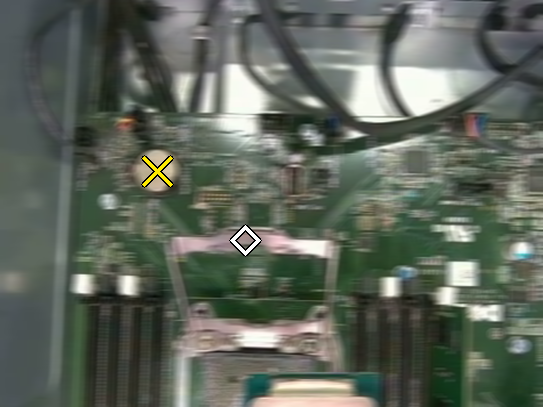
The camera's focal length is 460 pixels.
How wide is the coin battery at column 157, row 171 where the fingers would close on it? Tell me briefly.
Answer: Just about 0.023m.
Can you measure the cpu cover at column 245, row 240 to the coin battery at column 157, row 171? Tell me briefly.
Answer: About 0.052m apart.
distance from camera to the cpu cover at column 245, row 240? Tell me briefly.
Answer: 0.217m.
